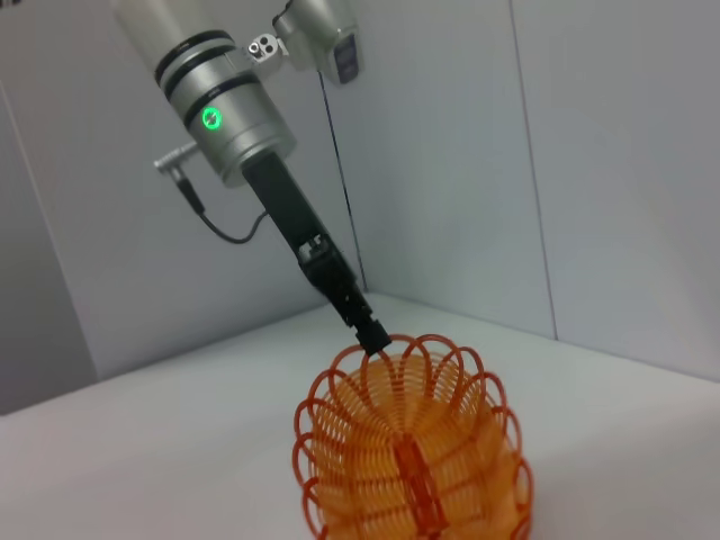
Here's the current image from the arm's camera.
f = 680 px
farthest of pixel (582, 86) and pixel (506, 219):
pixel (506, 219)
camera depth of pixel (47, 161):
82 cm
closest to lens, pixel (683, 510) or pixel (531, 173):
pixel (683, 510)
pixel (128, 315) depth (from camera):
88 cm
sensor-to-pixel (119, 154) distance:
85 cm
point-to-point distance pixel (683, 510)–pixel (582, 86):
33 cm
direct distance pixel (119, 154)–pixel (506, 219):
48 cm
